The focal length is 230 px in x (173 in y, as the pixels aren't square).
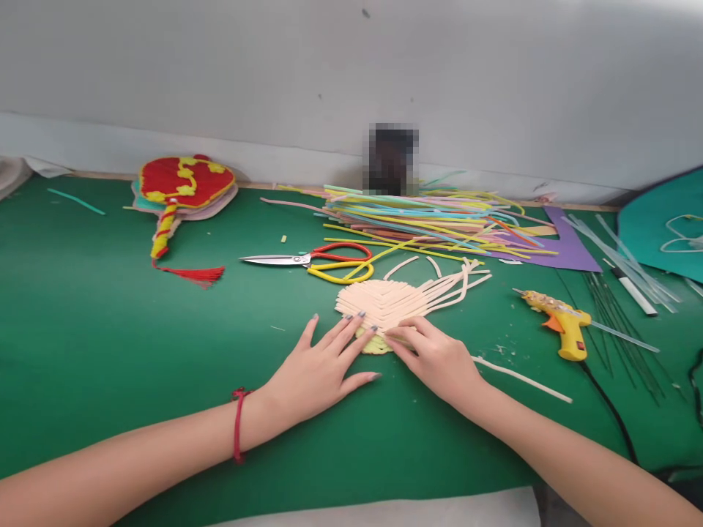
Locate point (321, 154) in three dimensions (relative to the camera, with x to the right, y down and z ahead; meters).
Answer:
(-0.058, -0.286, 0.467)

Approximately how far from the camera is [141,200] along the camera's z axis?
1.343 ft

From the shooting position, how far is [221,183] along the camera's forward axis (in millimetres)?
433

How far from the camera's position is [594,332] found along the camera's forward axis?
0.33m

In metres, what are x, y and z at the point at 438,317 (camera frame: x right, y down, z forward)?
(0.132, 0.107, 0.334)

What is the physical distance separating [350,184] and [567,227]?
0.51 metres

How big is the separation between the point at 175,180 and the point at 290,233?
0.22 meters

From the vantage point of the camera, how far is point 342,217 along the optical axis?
420 millimetres

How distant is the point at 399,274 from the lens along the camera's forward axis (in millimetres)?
373

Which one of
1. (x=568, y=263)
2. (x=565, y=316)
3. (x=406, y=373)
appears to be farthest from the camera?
(x=568, y=263)

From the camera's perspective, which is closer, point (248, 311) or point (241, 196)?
point (248, 311)

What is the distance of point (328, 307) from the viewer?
332 mm

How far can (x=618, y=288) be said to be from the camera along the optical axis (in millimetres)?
390

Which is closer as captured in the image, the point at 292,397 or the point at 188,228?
the point at 292,397

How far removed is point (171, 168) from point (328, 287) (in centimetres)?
38.7

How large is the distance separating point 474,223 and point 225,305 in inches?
17.50

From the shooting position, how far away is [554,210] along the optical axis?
0.53 m

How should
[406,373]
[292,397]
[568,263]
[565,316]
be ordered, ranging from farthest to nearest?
[568,263] > [565,316] > [406,373] > [292,397]

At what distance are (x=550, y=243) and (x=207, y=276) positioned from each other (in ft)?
2.10

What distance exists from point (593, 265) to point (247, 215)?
0.68m

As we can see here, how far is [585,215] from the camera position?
52.0cm

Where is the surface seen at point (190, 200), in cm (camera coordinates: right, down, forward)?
(-26.7, -13.8, 41.1)

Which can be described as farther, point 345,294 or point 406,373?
point 345,294
